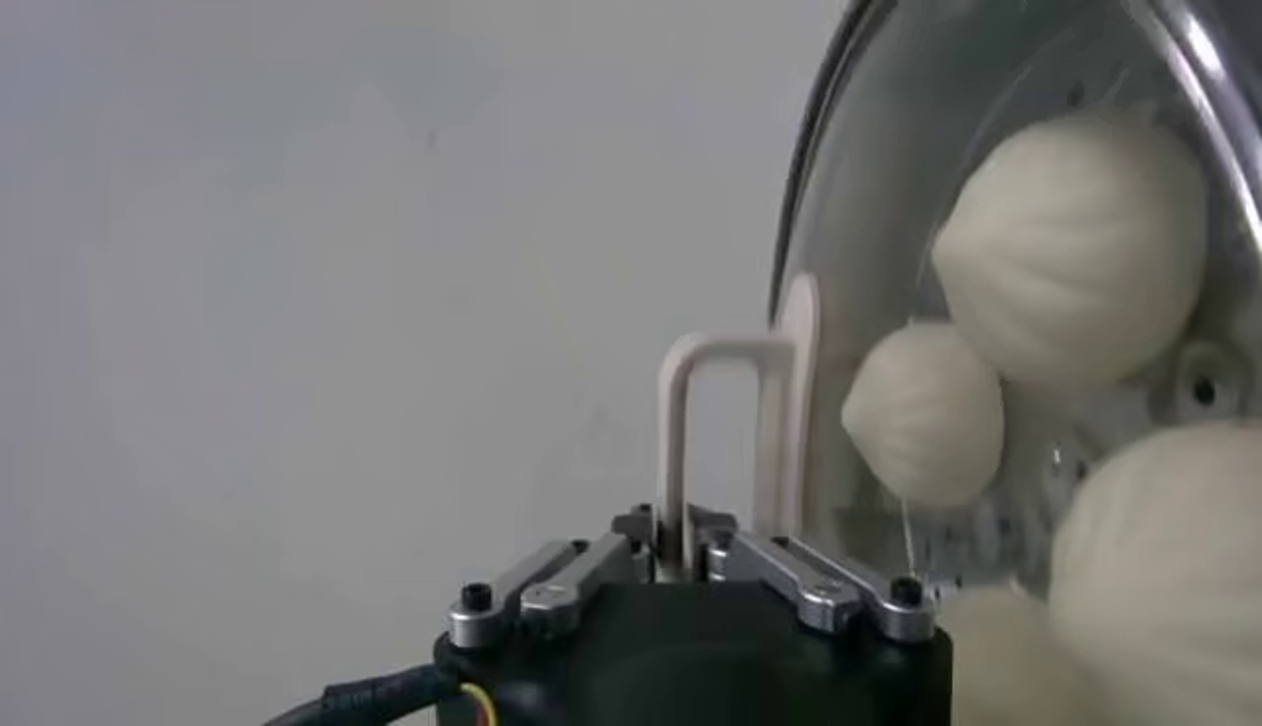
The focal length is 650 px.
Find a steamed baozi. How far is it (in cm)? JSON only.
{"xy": [921, 411], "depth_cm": 25.3}
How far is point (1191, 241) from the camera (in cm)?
16.2
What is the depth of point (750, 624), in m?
0.154
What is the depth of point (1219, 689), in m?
0.116
